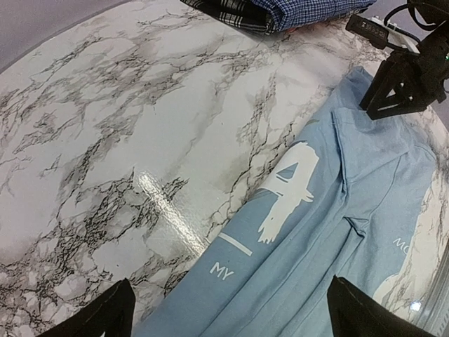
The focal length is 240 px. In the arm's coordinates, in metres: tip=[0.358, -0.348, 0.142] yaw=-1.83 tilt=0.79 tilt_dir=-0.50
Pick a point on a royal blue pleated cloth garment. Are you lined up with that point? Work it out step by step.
Royal blue pleated cloth garment: pixel (290, 13)
Going straight down, the gripper lands at: (201, 273)
Error right in the image ~ 0.103 m
Error up in the image ~ 0.310 m
Image right, in the arm's axes = (cos(yaw), sin(yaw)) = (cos(-1.83), sin(-1.83)) = (-0.256, -0.967)
Image up, in the arm's axes = (-sin(yaw), cos(yaw)) = (0.967, -0.256)
Move = error right * image right + error up * image up = 0.103 * (-0.256, -0.967) + 0.310 * (0.967, -0.256) = (0.273, -0.179) m
Target = tip + move = (0.358, -0.348) + (0.273, -0.179) = (0.631, -0.527) m
Distance to move = sqrt(0.273**2 + (-0.179)**2) = 0.326 m
Lined up (within 0.02 m)? 0.326 >= 0.02, so no
